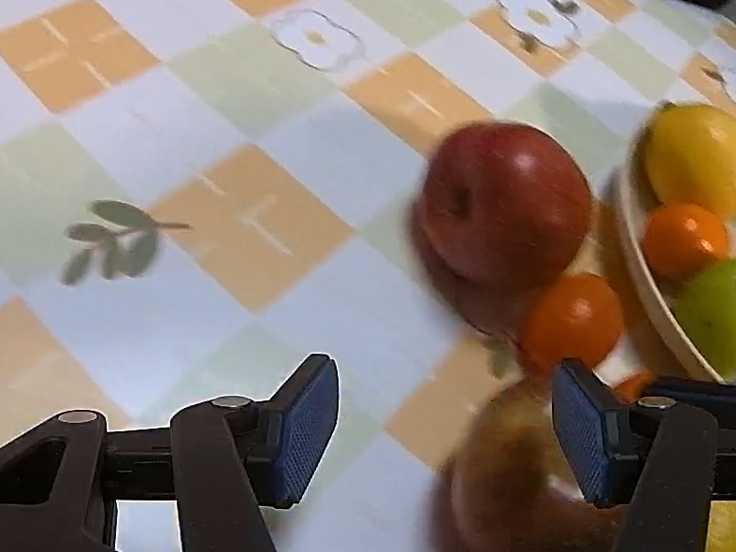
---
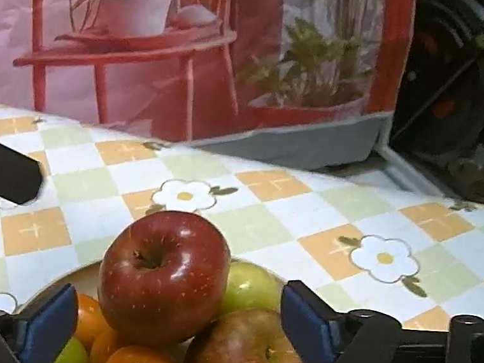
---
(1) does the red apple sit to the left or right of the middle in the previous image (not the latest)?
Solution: Right
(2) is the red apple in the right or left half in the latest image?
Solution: Left
